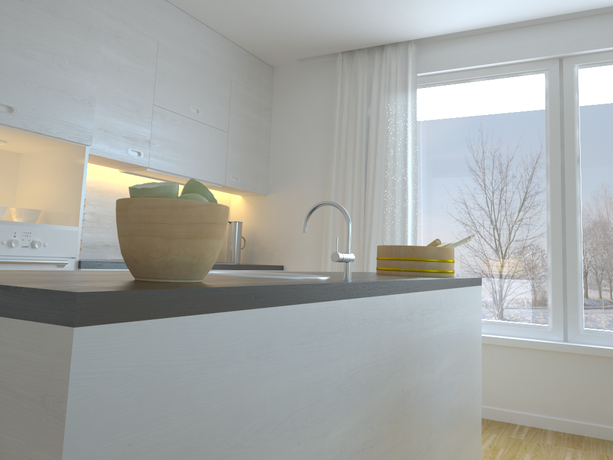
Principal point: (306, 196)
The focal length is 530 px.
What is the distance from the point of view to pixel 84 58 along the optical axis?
276 centimetres

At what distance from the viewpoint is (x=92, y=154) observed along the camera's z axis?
3.03 m

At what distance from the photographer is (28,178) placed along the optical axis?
9.79 ft

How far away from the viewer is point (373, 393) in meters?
1.39

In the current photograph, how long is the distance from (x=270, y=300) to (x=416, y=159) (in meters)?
3.19

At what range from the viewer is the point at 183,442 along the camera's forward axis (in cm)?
76

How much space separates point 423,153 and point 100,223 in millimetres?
2396

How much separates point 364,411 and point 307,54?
11.6ft

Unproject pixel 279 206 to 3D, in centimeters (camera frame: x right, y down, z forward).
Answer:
(-23, 8, 455)

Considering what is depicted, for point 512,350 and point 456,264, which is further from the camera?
point 456,264

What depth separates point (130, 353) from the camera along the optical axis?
68 cm

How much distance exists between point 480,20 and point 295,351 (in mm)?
3288

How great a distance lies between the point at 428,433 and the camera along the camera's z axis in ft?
5.95

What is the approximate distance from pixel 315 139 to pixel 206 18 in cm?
130

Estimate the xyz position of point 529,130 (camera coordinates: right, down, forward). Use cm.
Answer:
(157, -47, 373)

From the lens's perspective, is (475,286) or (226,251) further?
(226,251)

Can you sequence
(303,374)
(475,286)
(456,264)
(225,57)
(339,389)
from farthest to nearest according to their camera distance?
(225,57)
(456,264)
(475,286)
(339,389)
(303,374)

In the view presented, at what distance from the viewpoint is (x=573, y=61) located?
142 inches

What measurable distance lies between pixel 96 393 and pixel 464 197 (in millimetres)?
3563

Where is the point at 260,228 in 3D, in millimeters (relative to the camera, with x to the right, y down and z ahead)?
(-399, 278, 4611)

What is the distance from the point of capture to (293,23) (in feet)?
12.6

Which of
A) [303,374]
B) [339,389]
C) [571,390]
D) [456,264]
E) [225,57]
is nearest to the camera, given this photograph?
[303,374]

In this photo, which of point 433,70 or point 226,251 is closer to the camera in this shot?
point 433,70
